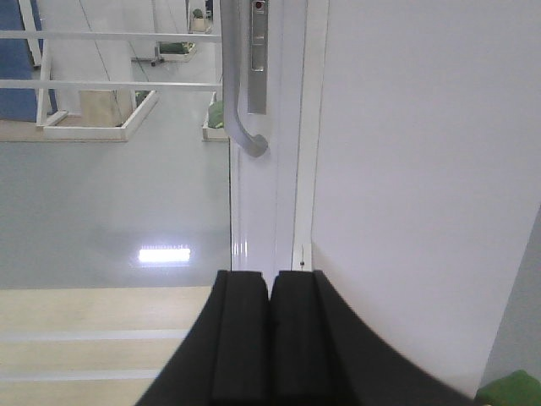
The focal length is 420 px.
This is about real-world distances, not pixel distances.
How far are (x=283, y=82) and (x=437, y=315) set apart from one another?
0.553 m

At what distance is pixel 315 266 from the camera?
2.541 ft

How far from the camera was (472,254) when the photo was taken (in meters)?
0.767

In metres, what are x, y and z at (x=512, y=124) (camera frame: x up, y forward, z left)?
(0.101, 0.664, -0.378)

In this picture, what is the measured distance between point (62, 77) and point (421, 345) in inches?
32.10

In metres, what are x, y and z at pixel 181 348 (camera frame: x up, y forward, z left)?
(-0.032, 0.084, 0.018)

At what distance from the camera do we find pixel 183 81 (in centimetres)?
61.2

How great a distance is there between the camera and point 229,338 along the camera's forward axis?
0.086 m

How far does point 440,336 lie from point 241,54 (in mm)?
679

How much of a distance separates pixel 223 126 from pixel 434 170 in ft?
1.157

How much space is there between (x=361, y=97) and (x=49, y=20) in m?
0.449

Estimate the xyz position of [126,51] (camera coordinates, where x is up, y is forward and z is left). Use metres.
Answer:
(0.192, 0.586, 0.201)

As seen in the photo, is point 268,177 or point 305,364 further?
point 268,177

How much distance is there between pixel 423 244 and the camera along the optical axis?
76.1 centimetres

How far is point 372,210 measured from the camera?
28.89 inches

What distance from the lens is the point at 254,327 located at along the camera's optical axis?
8.9 cm

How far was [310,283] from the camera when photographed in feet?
0.348

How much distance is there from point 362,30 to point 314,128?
0.161 metres

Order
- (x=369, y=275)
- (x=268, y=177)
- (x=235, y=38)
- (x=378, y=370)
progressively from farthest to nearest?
(x=369, y=275), (x=268, y=177), (x=235, y=38), (x=378, y=370)

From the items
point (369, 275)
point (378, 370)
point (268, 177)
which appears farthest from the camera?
point (369, 275)

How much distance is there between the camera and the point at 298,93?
0.640 m

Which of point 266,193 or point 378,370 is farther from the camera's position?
point 266,193

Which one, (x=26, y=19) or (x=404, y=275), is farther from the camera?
(x=404, y=275)
